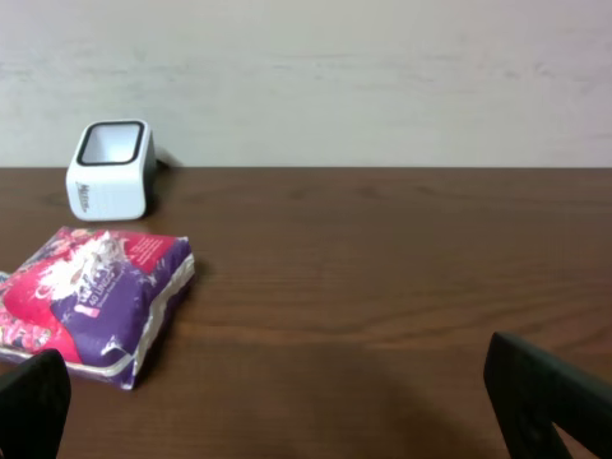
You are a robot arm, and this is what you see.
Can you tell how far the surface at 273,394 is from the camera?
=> about 281 millimeters
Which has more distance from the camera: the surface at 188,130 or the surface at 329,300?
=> the surface at 188,130
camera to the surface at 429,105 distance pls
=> about 557 millimeters
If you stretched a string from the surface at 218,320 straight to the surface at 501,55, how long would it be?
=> about 465 millimeters
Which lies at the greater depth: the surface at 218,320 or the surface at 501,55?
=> the surface at 501,55
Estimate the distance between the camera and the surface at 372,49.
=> about 519 millimeters
